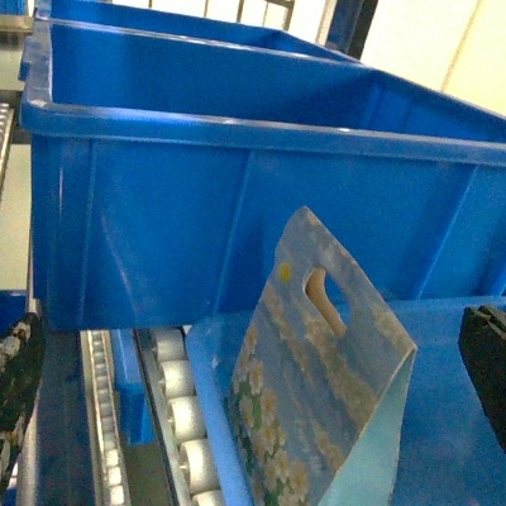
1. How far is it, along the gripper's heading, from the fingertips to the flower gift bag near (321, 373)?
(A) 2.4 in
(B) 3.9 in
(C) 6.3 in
(B) 3.9 in
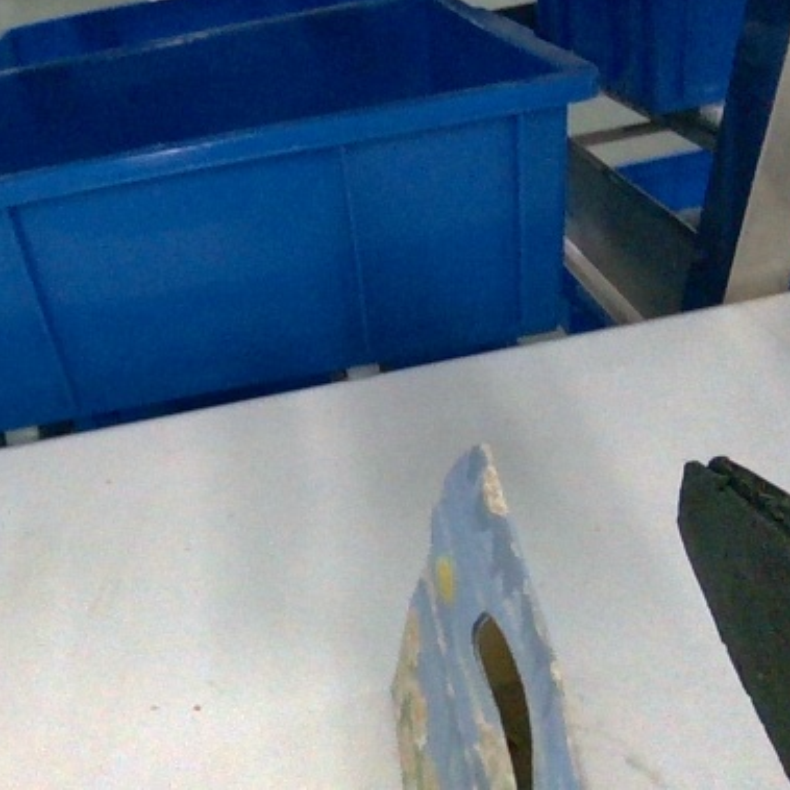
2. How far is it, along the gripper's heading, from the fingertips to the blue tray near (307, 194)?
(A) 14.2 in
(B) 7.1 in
(A) 14.2 in
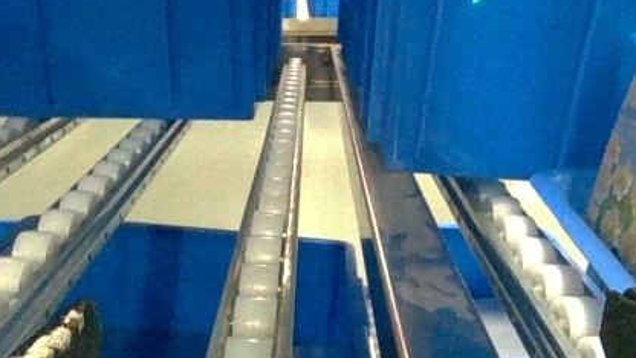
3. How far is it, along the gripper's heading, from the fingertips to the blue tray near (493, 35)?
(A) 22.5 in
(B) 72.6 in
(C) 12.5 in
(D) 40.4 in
(C) 12.5 in
